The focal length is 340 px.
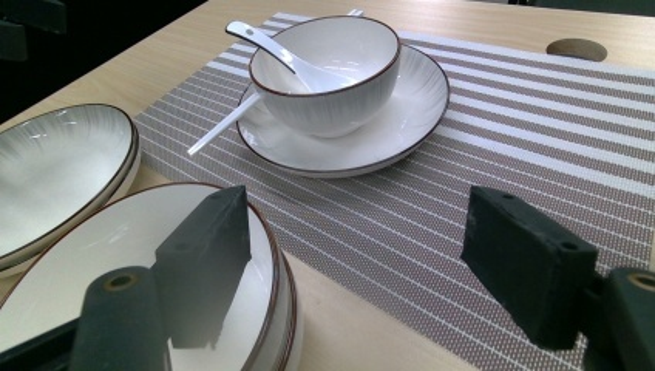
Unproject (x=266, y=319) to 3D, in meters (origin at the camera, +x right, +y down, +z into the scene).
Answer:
(-0.020, 0.044, 0.109)

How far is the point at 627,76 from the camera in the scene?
0.287m

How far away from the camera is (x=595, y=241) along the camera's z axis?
0.201 m

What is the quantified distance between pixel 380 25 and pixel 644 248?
0.229m

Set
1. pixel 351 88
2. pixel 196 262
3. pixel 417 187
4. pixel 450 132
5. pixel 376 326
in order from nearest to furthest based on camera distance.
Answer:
pixel 196 262 < pixel 376 326 < pixel 351 88 < pixel 417 187 < pixel 450 132

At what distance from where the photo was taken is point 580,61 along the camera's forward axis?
0.311 m

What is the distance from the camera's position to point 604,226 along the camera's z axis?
8.13 inches

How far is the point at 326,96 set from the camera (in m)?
0.217

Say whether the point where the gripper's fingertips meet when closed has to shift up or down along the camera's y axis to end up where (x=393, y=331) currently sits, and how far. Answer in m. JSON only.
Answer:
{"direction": "down", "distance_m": 0.074}

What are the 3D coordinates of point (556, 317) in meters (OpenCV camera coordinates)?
(0.048, 0.027, 0.069)

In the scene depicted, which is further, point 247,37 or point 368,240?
point 247,37

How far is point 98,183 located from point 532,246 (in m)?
0.338

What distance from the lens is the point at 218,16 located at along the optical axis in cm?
52.5

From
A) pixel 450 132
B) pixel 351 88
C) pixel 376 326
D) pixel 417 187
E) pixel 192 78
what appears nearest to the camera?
pixel 376 326

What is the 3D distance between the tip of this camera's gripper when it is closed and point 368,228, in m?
0.125

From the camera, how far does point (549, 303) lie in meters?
0.068

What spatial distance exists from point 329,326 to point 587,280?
0.153 m

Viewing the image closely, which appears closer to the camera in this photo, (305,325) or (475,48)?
(305,325)

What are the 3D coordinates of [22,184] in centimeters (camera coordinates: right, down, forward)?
(-28.7, -0.1, 31.4)

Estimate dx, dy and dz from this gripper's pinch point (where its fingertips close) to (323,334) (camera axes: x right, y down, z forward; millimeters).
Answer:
(-11, 78, 81)

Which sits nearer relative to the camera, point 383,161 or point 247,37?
point 383,161

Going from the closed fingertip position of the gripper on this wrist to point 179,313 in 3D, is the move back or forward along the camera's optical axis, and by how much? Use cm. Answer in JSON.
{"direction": "back", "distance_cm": 4.4}

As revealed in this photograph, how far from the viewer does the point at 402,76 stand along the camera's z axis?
316mm

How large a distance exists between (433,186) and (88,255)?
0.215m

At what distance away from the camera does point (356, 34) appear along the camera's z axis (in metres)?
0.283

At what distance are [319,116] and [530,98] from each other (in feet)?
0.638

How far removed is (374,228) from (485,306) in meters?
0.082
